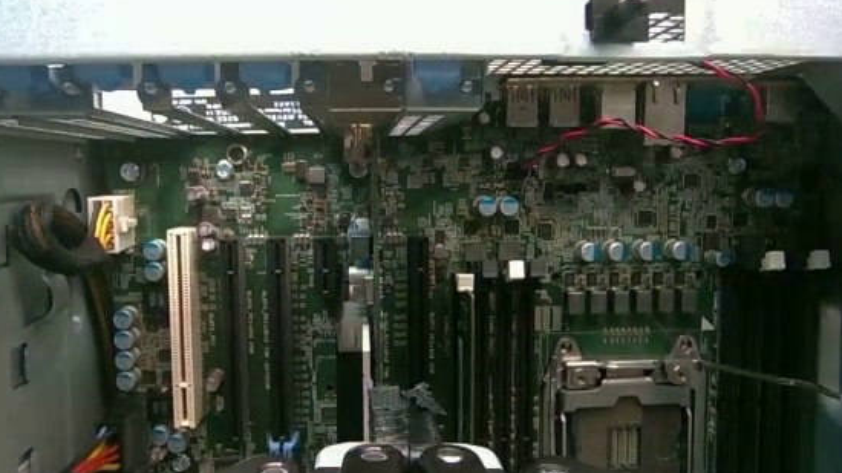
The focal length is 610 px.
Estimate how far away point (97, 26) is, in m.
0.114
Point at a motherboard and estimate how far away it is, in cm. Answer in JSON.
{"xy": [512, 273], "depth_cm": 25.3}
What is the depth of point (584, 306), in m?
0.270
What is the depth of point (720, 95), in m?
0.262
